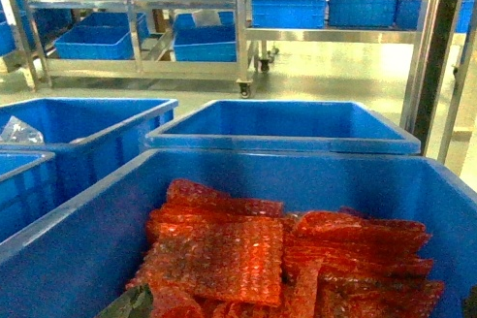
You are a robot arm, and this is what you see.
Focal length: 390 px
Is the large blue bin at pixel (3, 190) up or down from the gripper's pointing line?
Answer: It's down.
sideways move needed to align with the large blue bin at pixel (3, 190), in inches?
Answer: Probably 11.2 inches left.
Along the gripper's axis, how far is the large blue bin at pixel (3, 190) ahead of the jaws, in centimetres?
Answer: 27.1 centimetres or so.
